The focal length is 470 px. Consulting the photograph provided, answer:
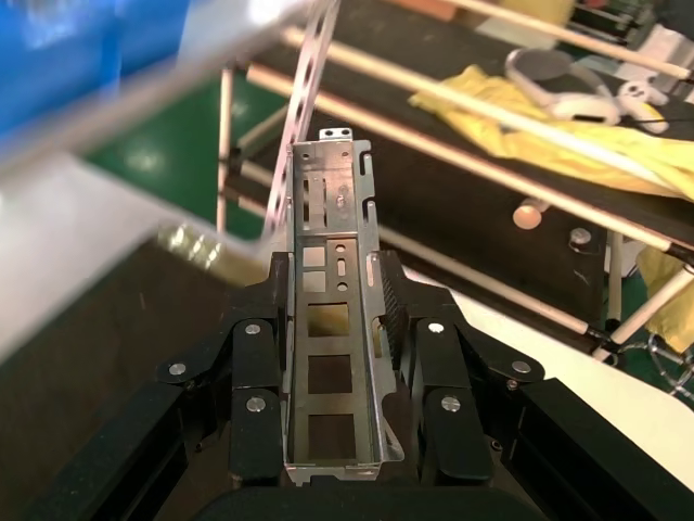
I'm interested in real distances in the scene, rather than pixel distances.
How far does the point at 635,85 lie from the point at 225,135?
41.14 inches

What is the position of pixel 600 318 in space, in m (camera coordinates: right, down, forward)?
(0.635, 0.147, 1.241)

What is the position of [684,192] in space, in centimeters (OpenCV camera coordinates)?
(58.2, -11.7, 86.5)

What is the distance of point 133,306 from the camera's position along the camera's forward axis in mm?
476

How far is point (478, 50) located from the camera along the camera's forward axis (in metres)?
1.318

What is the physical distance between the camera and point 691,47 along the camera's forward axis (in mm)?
1520

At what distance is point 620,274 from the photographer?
1313 mm

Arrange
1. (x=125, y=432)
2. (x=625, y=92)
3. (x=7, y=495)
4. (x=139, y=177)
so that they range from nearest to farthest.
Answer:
1. (x=125, y=432)
2. (x=7, y=495)
3. (x=625, y=92)
4. (x=139, y=177)

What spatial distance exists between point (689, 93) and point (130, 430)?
1572 millimetres

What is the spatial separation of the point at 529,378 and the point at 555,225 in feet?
5.004

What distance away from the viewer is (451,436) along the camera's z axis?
0.292 ft

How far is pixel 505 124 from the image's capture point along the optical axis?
3.033 ft

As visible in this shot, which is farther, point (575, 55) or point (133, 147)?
point (133, 147)

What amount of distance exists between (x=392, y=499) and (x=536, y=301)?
1192 mm

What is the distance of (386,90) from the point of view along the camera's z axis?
1.022 m

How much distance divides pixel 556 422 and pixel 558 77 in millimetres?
1282

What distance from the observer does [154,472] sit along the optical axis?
3.54 inches

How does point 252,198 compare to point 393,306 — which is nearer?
point 393,306

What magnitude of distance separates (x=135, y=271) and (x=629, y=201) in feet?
2.942

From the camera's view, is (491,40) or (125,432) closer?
(125,432)

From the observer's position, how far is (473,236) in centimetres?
137.1

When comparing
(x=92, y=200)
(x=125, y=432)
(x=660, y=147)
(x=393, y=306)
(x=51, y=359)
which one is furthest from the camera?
(x=660, y=147)

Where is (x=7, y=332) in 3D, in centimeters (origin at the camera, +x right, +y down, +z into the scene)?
(-39.7, 8.4, 51.4)
